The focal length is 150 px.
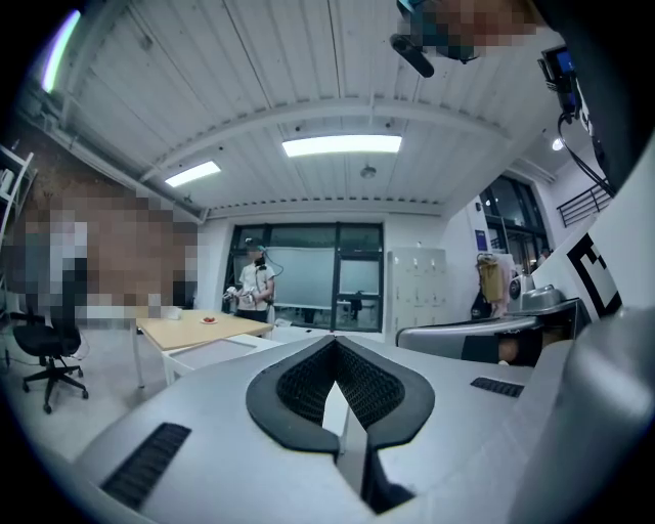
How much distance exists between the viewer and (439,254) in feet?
6.906

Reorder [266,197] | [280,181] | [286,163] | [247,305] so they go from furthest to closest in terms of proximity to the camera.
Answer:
1. [266,197]
2. [280,181]
3. [286,163]
4. [247,305]

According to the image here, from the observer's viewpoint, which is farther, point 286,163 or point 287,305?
point 287,305

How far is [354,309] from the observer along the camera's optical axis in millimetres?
2846

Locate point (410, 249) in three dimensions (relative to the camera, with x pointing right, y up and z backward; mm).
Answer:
(1207, 172, -2191)

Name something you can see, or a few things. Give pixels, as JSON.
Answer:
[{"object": "person", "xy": [253, 290]}]

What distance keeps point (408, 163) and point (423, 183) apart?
1.847ft

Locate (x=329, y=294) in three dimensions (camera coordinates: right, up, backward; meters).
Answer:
(-0.041, -0.654, -2.951)

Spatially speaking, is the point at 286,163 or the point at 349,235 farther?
the point at 349,235

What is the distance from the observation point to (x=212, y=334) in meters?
0.837

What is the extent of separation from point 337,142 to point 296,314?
289.2cm

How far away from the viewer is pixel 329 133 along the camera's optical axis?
4.850 feet

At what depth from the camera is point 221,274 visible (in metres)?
3.022

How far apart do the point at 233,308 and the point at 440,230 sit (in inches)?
185.93

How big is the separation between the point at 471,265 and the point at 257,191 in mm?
4376

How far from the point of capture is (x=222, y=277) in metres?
3.050

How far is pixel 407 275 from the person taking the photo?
2.124 metres

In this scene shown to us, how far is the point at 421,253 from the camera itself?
215.5 cm
